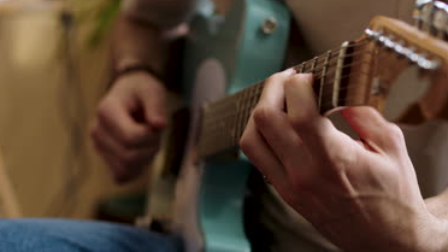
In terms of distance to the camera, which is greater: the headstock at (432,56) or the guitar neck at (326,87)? The guitar neck is farther.
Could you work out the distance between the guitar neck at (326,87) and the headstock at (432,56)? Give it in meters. My estimate is 0.206m.
